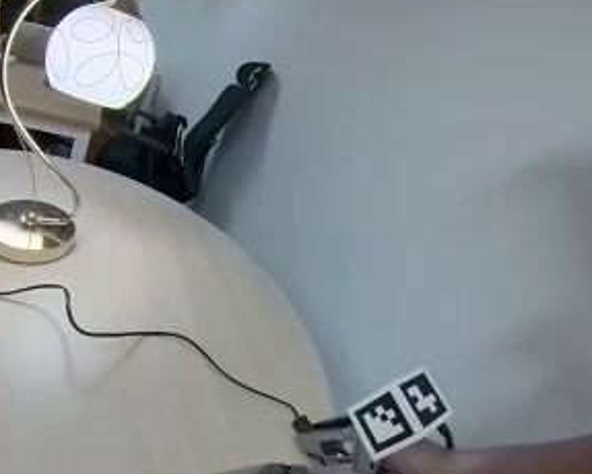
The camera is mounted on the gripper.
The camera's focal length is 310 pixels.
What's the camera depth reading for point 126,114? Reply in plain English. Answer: Somewhere near 2910 mm.
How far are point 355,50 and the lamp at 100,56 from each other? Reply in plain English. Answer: ~1118 mm
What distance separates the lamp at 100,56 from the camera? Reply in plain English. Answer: Looks like 301 mm.
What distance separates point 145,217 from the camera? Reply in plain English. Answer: Roughly 651 mm.
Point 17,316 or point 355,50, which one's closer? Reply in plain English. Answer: Point 17,316 is the nearer one.
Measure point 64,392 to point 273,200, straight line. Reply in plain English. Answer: About 1132 mm, straight-line.
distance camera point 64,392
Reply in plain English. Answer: Around 260 mm.
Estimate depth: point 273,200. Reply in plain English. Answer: Looks like 1337 mm.
